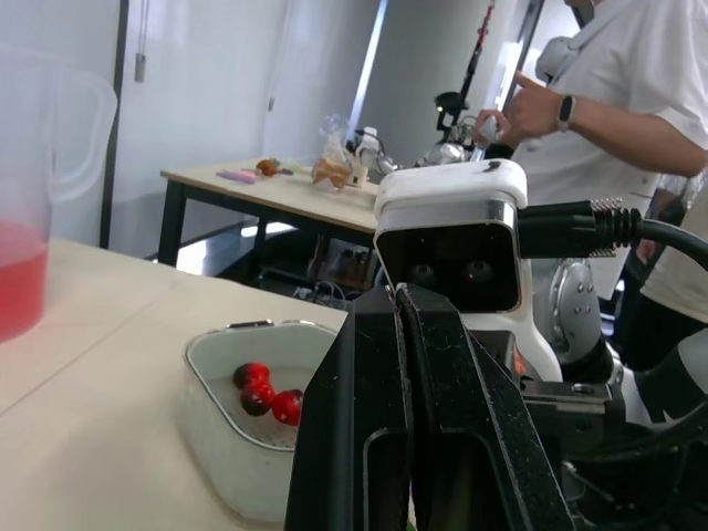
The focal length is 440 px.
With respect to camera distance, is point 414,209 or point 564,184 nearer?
point 414,209

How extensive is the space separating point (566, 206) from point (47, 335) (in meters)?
0.491

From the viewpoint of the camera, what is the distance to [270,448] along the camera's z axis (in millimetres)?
253

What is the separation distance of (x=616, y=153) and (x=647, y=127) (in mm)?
64

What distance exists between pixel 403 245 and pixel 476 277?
0.083ft

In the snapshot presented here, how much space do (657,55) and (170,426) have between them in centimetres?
101.4

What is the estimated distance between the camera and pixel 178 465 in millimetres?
315

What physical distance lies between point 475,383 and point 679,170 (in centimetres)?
98.4

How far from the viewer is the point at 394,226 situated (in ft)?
0.424

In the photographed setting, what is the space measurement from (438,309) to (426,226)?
5.3 centimetres

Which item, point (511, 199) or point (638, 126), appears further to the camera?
point (638, 126)

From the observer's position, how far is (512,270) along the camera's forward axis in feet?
0.429

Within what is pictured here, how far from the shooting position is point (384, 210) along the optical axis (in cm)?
13.5

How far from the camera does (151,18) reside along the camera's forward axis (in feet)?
3.782

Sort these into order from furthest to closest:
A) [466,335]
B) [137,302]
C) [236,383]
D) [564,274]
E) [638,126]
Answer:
[638,126]
[137,302]
[236,383]
[564,274]
[466,335]

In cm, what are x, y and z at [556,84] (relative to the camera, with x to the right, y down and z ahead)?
(44.4, -40.5, 95.3)

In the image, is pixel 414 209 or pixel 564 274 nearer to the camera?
pixel 414 209

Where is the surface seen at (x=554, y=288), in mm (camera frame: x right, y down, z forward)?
(110, 12, 240)

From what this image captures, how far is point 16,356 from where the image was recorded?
1.288 feet

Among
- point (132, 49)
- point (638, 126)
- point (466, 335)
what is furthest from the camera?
point (132, 49)

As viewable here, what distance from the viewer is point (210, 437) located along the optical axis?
291 millimetres

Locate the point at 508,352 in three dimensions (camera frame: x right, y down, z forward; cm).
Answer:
(4.9, 2.7, 14.0)

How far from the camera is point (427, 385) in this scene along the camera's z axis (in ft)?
0.202
